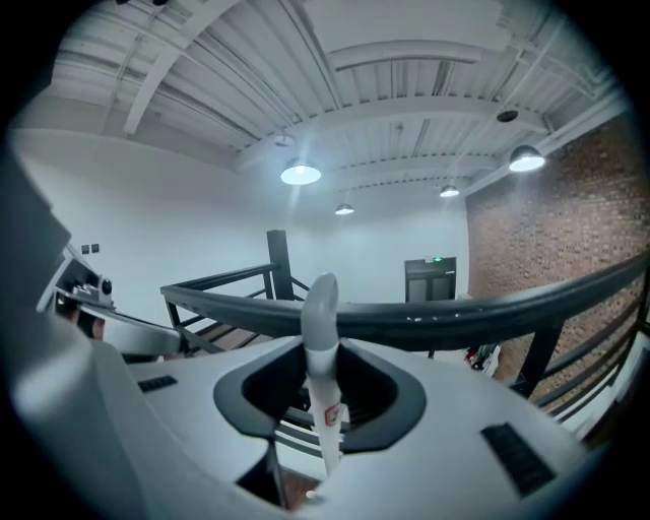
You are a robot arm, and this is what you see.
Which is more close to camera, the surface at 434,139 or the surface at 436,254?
The surface at 434,139 is the nearer one.
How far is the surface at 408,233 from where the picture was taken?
I'd say 5.14 m.
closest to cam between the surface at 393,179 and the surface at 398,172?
The surface at 398,172 is nearer the lens.
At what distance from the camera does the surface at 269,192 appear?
Roughly 3.68 m from the viewpoint.
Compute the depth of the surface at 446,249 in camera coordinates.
4.79 m, roughly.
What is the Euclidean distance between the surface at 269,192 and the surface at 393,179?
I get 4.15 m.
